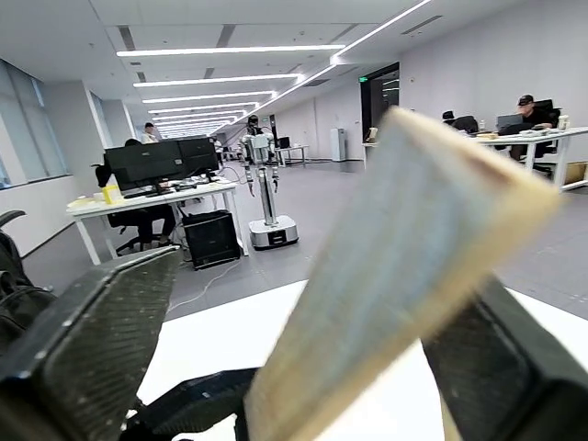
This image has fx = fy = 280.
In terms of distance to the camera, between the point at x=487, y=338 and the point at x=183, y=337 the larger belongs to the point at x=183, y=337.
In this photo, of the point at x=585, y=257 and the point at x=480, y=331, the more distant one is the point at x=585, y=257.
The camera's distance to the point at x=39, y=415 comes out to 77 mm.
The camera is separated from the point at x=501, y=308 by 67 mm.
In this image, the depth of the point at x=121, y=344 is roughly 79 mm.
